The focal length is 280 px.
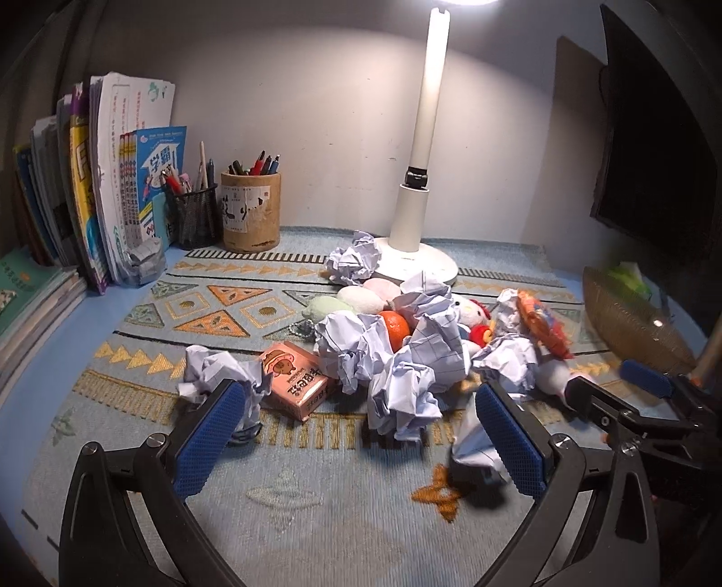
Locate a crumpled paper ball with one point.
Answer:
(221, 377)

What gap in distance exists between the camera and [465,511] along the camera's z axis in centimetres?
12.9

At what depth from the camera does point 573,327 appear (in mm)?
328

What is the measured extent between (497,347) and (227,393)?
0.188m

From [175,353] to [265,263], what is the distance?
19.8 centimetres

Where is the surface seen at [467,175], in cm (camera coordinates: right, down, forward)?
(19.7, -22.7, 43.5)

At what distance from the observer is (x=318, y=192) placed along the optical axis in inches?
17.55

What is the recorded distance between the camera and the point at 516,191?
0.448 m

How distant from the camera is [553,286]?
44.3cm

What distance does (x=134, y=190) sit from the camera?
0.269 m

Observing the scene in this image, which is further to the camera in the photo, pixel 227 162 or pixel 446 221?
pixel 446 221

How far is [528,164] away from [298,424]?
0.566 m

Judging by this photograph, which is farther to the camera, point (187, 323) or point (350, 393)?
point (187, 323)

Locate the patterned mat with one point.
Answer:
[316,510]

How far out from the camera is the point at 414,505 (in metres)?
0.134

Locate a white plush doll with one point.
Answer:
(469,314)

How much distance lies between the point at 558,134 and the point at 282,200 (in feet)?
1.859

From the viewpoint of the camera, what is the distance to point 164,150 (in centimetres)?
31.0

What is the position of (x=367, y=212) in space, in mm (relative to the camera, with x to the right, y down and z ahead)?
(16, -156, 468)

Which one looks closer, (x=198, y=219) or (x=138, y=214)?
(x=138, y=214)
